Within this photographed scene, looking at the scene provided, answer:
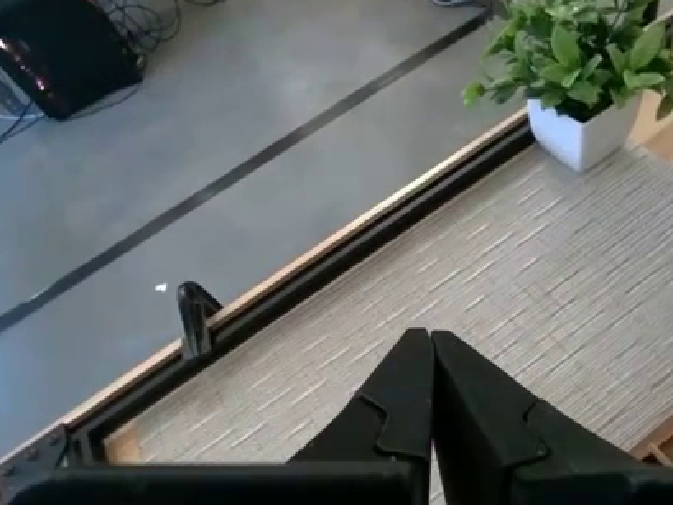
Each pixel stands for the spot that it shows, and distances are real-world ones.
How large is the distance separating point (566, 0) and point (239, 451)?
411 mm

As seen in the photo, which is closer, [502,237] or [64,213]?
[502,237]

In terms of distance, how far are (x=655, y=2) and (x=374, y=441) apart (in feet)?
1.443

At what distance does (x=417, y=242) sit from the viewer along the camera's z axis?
1.521ft

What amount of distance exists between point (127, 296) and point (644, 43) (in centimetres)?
177.1

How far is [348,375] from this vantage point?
0.412m

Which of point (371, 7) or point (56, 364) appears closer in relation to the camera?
point (56, 364)

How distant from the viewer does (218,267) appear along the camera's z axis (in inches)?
70.32

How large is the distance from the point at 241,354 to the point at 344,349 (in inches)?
3.63

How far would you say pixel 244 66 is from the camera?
8.149 ft

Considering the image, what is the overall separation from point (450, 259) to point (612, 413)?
0.568 ft

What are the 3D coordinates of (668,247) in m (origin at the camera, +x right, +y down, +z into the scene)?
(0.253, -0.004, 0.381)

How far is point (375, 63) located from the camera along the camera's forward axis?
7.193 ft

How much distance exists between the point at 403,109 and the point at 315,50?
0.661 meters

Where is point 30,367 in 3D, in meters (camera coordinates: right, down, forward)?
(-0.974, 0.371, 1.793)

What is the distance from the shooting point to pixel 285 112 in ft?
7.162

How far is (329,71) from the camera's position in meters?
2.253

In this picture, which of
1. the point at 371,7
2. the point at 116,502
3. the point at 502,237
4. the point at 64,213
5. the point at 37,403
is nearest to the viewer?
the point at 116,502

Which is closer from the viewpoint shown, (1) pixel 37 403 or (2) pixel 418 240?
(2) pixel 418 240

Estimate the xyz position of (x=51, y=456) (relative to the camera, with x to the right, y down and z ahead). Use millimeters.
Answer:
(-221, 160, 433)

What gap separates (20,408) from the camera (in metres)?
1.701

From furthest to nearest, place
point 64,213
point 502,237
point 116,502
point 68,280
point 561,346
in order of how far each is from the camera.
point 64,213 → point 68,280 → point 502,237 → point 561,346 → point 116,502

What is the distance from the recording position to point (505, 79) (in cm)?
40.1
